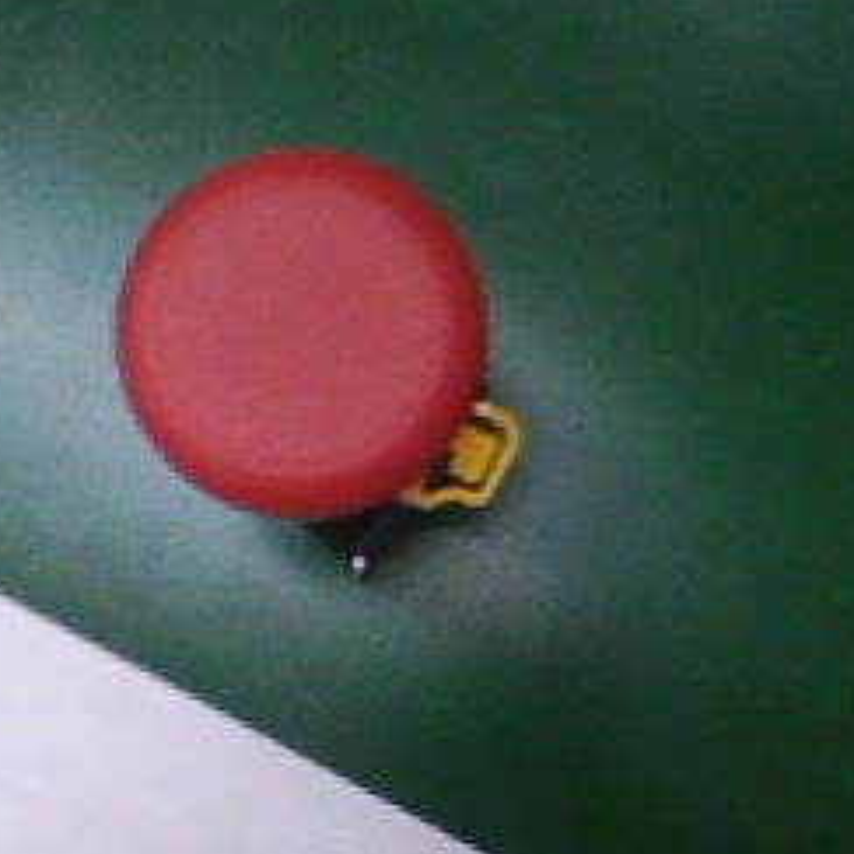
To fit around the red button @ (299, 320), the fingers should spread 36 mm.
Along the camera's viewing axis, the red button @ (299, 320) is 167 mm out.
